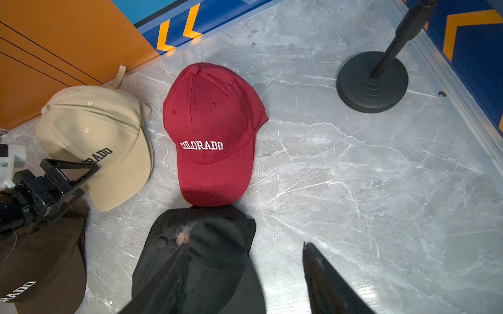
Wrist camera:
Prompt: Is the gripper pointing at the red cap at pixel <213, 113> tightly enough, meaning within 30 mm?
Response: No.

Prompt: I need to know whether the black round stand at pixel <369, 95> is less than 670 mm from the hand's fingertips.
Response: Yes.

Prompt: Along the gripper's axis, how far is the beige cap at pixel <89, 128> ahead of the jaws?
Response: Approx. 275 mm.

Prompt: Relative to the gripper, how far over to the left or right is the beige cap at pixel <89, 128>?
Response: Left: 319 mm.

